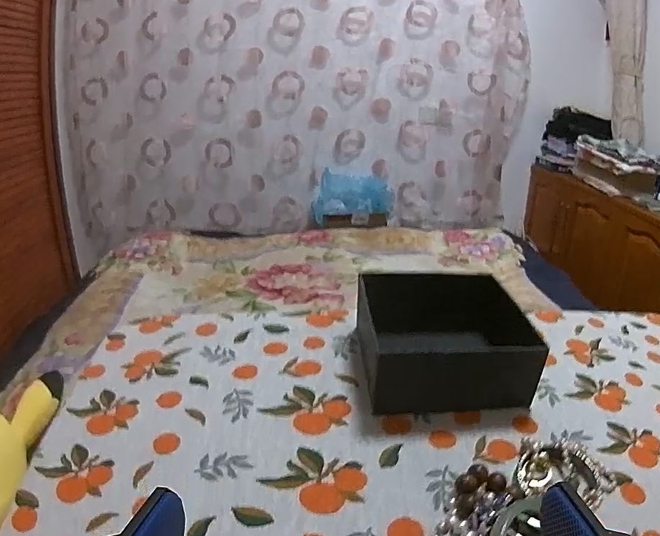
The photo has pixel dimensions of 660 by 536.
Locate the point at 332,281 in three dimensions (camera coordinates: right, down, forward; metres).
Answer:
(0.008, 0.037, 1.225)

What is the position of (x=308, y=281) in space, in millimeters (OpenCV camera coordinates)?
(-59, 38, 1214)

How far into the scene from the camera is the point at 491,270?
133.6 centimetres

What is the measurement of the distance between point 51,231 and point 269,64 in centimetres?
128.8

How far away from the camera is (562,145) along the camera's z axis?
78.27 inches

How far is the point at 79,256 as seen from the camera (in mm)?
2133

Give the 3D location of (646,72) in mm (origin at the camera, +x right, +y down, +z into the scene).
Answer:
(1543, -1117, 1673)

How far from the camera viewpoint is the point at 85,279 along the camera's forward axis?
4.029ft

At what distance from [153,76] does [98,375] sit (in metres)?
1.962

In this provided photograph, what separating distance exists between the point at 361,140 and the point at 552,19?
4.203 feet

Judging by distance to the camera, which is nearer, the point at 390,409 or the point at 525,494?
the point at 525,494

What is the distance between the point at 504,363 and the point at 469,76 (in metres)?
2.094

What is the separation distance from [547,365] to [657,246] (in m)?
1.412

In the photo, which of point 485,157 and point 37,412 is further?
point 485,157

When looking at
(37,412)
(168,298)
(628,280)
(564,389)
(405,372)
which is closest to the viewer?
(405,372)

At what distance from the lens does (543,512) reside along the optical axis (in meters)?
0.094

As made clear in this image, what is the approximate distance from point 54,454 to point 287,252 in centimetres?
116.7

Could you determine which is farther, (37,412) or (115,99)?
(115,99)

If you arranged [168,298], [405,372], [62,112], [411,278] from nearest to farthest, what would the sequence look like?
[405,372] < [411,278] < [168,298] < [62,112]

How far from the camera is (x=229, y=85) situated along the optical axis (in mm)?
1956

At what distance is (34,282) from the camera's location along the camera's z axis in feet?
3.246

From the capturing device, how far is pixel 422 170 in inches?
85.90

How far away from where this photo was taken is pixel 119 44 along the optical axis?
5.870 feet
